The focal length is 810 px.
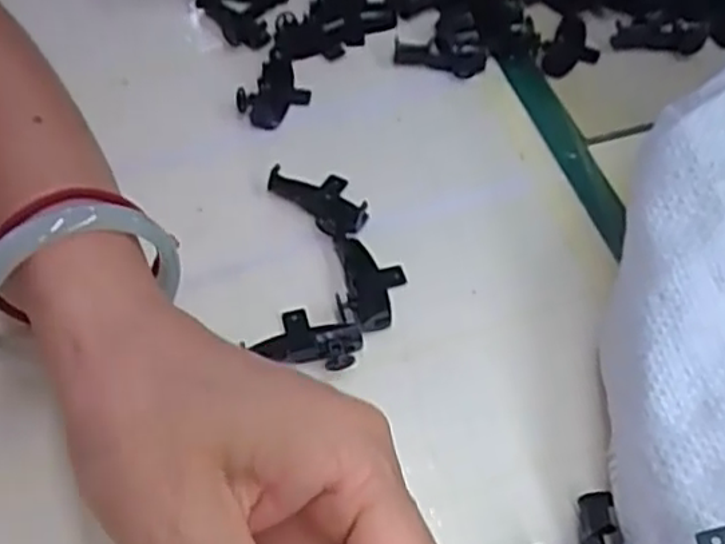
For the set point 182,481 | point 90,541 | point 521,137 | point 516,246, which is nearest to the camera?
point 182,481

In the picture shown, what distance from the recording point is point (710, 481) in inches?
8.47

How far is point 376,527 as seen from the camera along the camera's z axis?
0.571 ft

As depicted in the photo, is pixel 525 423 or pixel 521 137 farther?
pixel 521 137

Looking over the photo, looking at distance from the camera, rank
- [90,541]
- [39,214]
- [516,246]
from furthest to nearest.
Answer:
[516,246]
[90,541]
[39,214]

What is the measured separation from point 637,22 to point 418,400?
0.22 meters

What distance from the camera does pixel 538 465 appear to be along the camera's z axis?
262mm

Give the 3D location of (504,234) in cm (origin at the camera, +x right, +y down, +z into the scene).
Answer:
(5.5, -1.4, 31.0)

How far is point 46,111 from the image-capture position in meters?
0.26

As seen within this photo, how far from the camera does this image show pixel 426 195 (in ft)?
1.05

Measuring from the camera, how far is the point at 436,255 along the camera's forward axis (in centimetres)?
30.6

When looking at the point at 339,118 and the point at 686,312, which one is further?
the point at 339,118

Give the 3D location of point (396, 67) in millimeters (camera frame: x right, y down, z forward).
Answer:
(15, -92, 364)

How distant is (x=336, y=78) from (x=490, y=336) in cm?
14.4

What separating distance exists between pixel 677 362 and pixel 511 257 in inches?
3.35

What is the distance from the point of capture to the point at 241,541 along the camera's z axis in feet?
0.56

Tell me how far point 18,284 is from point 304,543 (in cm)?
10.2

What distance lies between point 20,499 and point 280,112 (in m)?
0.18

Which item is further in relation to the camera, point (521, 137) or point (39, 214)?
point (521, 137)

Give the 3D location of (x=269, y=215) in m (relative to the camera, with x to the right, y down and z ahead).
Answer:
(-0.037, -0.022, 0.321)

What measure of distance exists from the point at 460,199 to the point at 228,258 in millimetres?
94

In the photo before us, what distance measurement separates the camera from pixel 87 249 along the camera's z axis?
217 millimetres

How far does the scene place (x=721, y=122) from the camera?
0.26 metres
